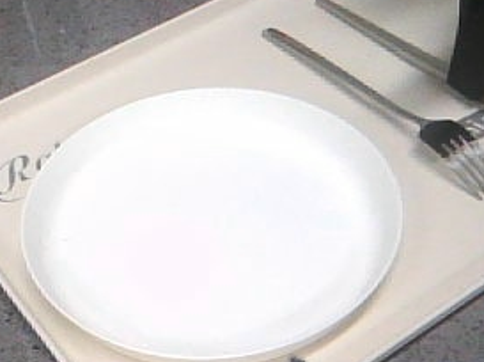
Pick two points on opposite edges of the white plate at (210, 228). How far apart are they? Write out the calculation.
Physical size: about 18.1 cm
Edges: (22, 228), (401, 228)
Size in the image = 401 - 22 = 379 px
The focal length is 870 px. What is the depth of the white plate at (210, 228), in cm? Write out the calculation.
Distance from the camera = focal length * physical size / size in the image = 870 * 18.1 / 379 = 41.5 cm
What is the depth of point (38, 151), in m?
0.492
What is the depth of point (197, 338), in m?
0.386
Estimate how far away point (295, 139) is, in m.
0.463
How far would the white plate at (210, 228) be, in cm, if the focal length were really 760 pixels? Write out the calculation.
Distance from the camera = focal length * physical size / size in the image = 760 * 18.1 / 379 = 36.3 cm
